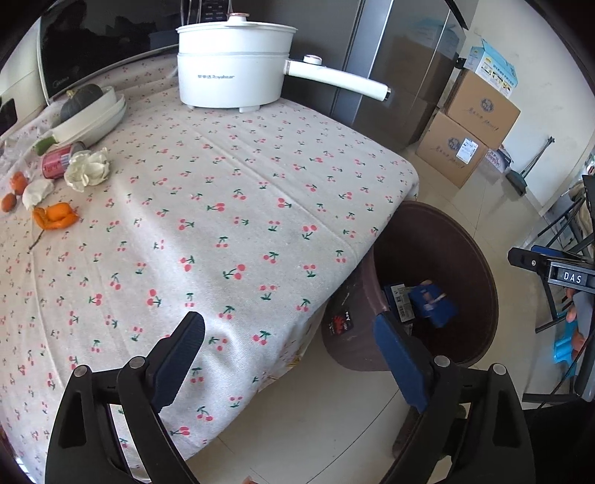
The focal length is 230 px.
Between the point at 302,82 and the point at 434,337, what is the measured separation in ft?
2.23

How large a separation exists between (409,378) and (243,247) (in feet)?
0.52

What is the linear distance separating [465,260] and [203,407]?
17.20 inches

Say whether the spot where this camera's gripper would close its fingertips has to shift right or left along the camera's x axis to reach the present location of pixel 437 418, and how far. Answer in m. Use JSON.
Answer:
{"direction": "right", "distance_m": 0.042}

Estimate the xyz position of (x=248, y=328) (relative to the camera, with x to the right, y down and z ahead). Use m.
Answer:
(-0.030, 0.055, 0.154)

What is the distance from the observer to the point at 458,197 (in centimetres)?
90.9

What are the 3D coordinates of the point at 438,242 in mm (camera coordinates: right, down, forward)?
(271, -17, 357)

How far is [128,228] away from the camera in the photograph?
19.0 centimetres

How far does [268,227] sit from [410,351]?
0.16 metres

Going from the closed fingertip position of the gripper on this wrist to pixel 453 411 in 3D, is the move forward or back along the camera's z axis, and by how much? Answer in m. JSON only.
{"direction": "back", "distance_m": 0.089}

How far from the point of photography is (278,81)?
34.5 centimetres

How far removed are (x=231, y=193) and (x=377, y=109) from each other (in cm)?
51.4

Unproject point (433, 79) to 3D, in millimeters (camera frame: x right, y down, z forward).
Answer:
(603, -729, 615)

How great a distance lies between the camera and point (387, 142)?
2.418 feet

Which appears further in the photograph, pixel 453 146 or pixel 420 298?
pixel 453 146

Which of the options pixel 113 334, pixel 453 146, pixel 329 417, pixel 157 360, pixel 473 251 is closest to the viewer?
pixel 157 360

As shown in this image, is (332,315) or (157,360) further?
(332,315)

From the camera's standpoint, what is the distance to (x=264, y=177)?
0.25 metres

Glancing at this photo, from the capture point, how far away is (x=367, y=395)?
0.40 m

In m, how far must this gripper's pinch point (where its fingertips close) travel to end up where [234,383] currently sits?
0.08

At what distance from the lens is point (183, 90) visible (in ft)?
1.05

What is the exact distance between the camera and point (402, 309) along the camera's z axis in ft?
1.30

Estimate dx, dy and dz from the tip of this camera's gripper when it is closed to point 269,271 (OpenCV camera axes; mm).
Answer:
(-17, -19, 51)

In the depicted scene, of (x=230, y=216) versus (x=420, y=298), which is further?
(x=420, y=298)

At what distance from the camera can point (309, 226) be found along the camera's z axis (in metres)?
0.21

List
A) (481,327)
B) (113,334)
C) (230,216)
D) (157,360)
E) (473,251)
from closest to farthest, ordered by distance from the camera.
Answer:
(157,360) → (113,334) → (230,216) → (481,327) → (473,251)

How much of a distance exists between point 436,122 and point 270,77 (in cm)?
96.2
